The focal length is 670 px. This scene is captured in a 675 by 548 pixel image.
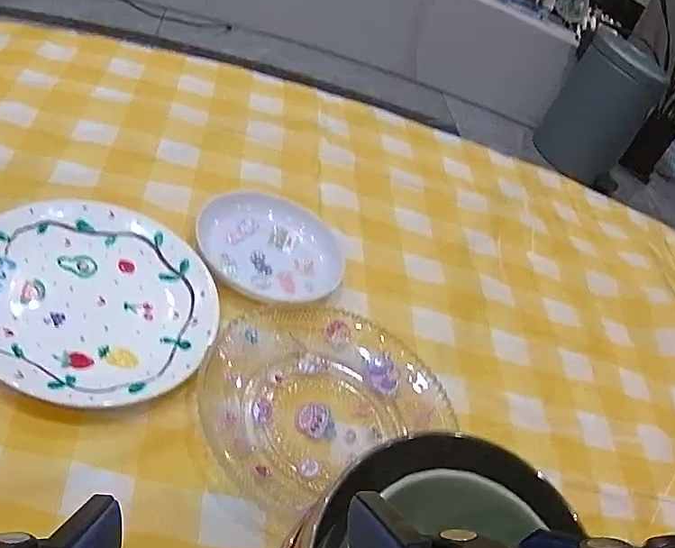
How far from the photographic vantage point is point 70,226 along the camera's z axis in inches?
14.83

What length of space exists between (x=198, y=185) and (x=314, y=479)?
23.1 centimetres

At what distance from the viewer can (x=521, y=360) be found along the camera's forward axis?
46.7 centimetres

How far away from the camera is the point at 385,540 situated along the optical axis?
11.3 centimetres

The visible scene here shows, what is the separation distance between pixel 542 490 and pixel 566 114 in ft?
5.68

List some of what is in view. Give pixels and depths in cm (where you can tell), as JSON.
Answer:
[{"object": "fruit-painted plate", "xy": [83, 305], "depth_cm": 34.1}, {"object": "clear glass plate", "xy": [322, 405]}, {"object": "black bowl", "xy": [457, 454], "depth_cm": 24.1}, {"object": "green bowl", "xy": [466, 513], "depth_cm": 23.6}, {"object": "small white dish", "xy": [269, 247], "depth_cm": 43.9}]

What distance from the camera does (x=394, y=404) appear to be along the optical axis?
38.4 centimetres

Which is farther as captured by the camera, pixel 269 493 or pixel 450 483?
pixel 269 493

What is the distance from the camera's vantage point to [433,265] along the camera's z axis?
0.50 m

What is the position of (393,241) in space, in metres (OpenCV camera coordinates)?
(0.042, -0.025, 0.505)

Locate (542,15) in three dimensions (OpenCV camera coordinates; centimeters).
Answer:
(61.6, -76.1, 181.9)

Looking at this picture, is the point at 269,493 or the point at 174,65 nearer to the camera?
the point at 269,493

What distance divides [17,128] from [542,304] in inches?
16.63

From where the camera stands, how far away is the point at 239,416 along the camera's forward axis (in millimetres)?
332

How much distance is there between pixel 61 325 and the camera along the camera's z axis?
0.33 m

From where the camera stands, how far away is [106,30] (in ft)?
4.77

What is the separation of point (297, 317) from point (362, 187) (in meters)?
0.18

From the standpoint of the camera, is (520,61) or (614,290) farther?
(520,61)
